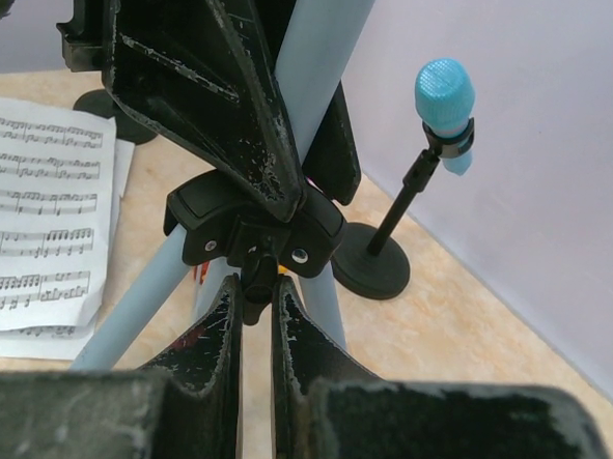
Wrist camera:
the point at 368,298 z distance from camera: 20.7 inches
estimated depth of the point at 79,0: 5.6 inches
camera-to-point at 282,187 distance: 5.0 inches
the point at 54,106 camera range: 20.3 inches
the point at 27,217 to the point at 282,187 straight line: 15.6 inches
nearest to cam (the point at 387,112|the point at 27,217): the point at 27,217
